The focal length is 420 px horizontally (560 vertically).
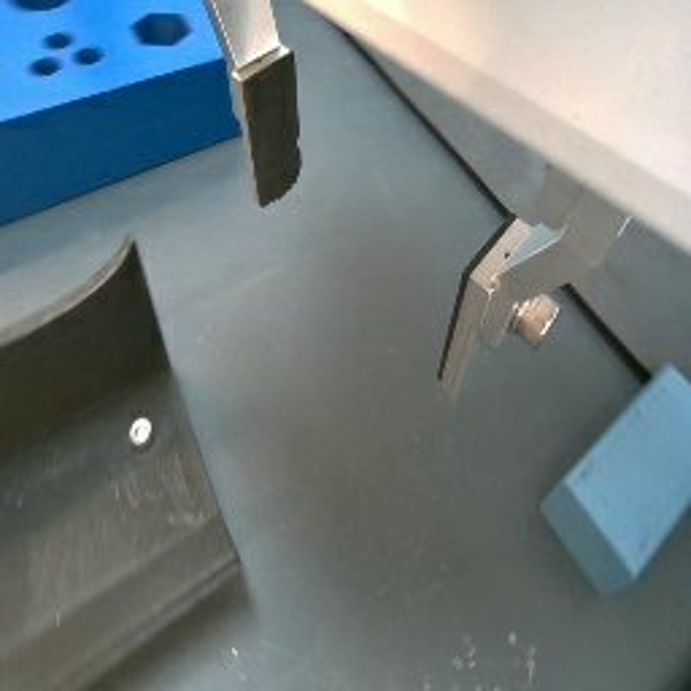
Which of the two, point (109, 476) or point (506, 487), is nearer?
point (109, 476)

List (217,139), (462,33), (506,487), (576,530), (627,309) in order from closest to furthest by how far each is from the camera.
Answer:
(462,33) < (576,530) < (506,487) < (627,309) < (217,139)

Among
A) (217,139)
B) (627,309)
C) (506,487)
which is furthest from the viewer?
(217,139)

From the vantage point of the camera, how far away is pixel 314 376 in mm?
241

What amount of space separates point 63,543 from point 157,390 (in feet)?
0.217

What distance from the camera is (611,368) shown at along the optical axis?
0.264 m

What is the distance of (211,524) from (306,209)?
7.16 inches

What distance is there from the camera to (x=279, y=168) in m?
0.167

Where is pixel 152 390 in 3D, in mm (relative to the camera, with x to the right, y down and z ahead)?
(-97, 18, 220)

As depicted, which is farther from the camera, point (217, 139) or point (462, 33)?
point (217, 139)

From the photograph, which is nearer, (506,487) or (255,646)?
(255,646)

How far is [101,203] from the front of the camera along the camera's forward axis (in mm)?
290

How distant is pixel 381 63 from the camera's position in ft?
1.312

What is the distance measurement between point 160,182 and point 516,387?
0.265 meters

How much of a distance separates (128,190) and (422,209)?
21.4 cm

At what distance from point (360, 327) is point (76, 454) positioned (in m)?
0.159

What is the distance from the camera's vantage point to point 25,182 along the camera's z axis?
0.266m

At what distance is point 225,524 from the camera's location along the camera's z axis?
198 millimetres

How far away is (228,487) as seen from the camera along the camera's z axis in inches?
8.15

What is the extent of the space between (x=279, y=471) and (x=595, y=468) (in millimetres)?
154

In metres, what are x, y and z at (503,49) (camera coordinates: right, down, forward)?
(0.026, -0.035, 0.066)

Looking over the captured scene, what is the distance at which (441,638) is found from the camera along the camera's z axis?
185mm

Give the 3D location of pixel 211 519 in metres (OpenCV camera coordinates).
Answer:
(-0.057, 0.060, 0.191)
